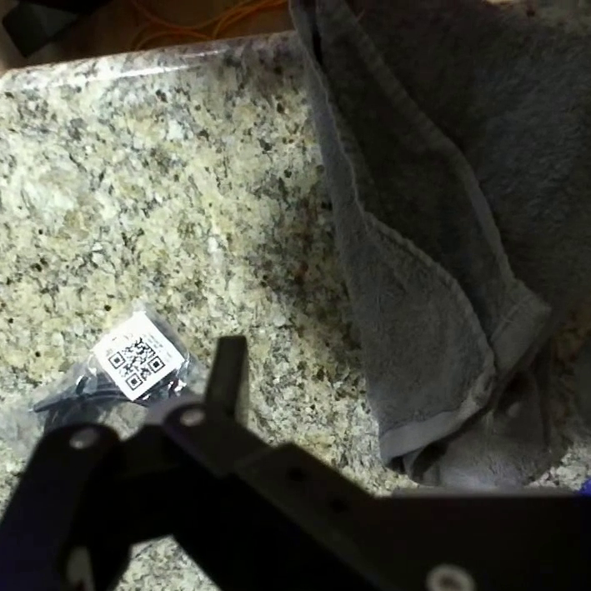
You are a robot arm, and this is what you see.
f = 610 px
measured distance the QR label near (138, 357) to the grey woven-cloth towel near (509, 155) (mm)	298
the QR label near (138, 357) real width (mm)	51
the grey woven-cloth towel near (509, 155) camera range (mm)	370
